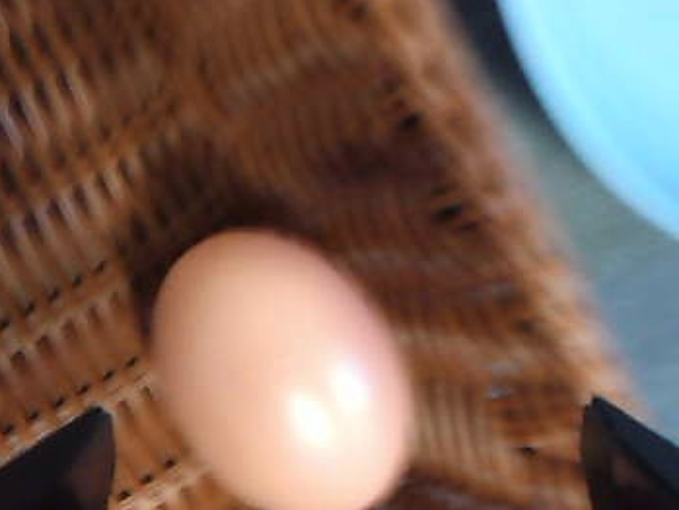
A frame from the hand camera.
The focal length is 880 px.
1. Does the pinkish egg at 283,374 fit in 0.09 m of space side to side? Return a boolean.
True
